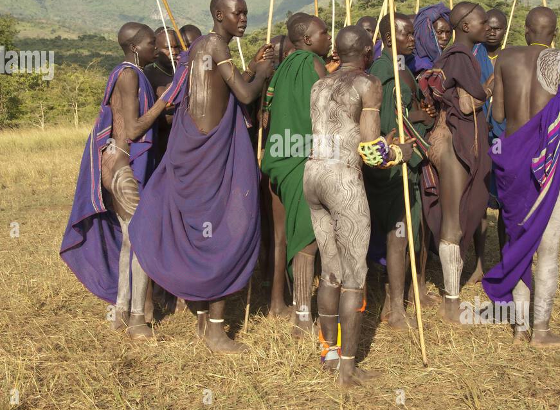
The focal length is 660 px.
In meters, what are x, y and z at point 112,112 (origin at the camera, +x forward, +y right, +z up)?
(5.06, -1.28, 0.71)

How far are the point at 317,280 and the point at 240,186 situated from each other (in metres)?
1.98

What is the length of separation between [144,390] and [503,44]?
163 inches

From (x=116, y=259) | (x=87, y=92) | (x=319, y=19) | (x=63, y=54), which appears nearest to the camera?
(x=319, y=19)

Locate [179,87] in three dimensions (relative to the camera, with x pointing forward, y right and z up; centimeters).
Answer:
(466, -71, 83)

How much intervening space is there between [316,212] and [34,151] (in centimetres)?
1322

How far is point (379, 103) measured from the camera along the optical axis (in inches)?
152

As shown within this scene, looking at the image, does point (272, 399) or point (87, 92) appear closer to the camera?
point (272, 399)

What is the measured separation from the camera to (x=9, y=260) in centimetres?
708

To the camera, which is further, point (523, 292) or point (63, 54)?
point (63, 54)

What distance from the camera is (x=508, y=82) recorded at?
4.42 metres

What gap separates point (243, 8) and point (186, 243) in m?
1.64

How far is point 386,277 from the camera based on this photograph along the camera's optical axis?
6.06m

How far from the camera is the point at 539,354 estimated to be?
4.39 meters

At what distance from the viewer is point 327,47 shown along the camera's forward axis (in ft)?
15.8

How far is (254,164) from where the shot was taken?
4685mm

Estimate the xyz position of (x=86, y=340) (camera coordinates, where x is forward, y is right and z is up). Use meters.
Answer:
(4.94, -1.41, -0.99)

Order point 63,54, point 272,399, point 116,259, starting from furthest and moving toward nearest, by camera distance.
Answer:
point 63,54 > point 116,259 > point 272,399

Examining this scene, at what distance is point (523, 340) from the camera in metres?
4.55

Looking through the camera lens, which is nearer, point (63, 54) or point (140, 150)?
point (140, 150)

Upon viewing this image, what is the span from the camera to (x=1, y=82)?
2193cm

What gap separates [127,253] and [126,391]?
1.23 metres

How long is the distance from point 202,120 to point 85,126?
1646 cm
